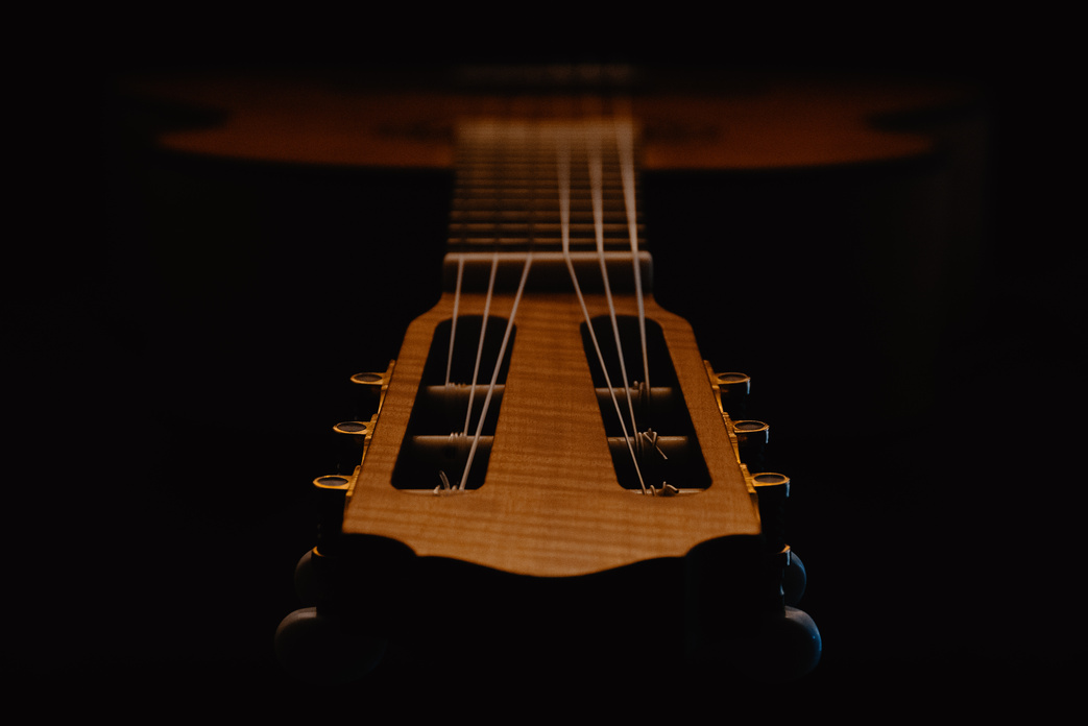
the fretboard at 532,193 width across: 0.055 m
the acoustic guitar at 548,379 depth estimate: 0.322 m
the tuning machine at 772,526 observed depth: 0.275 m
